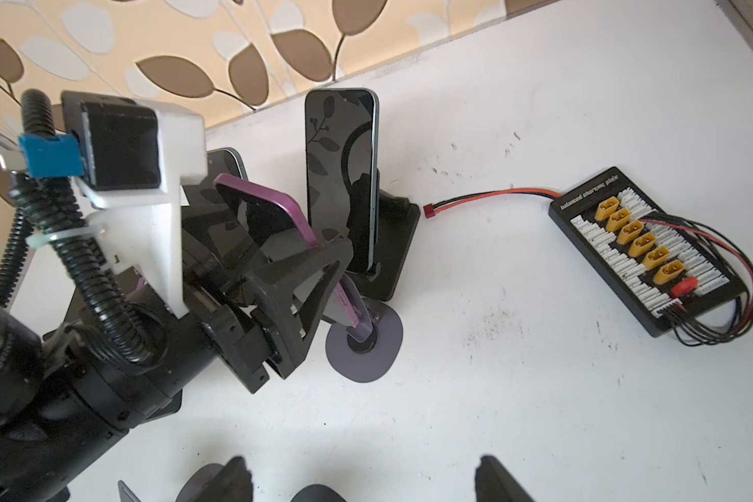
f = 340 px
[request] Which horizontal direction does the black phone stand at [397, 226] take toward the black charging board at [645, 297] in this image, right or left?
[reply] Right
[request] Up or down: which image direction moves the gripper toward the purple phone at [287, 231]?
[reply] Up
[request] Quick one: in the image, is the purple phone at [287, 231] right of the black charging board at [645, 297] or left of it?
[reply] Left
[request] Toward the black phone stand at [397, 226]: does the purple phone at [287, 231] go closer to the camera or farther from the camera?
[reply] Farther
